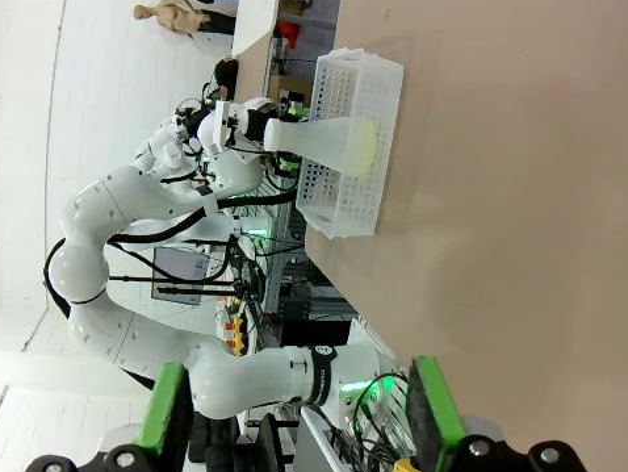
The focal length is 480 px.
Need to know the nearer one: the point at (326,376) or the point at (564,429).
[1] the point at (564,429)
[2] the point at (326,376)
[1]
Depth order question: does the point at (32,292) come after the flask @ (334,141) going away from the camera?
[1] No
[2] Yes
[2]
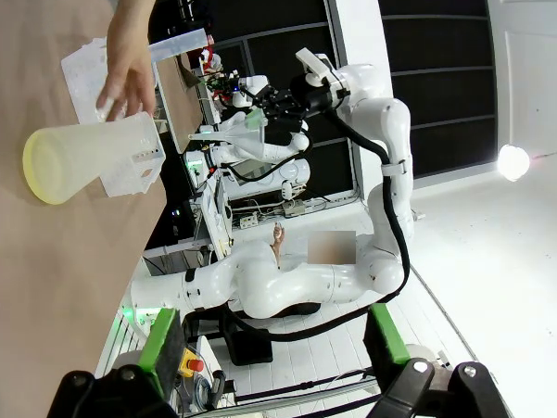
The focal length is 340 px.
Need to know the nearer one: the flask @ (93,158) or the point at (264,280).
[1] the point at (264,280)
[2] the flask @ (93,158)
[2]
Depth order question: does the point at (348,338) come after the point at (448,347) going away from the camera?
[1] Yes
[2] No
[1]
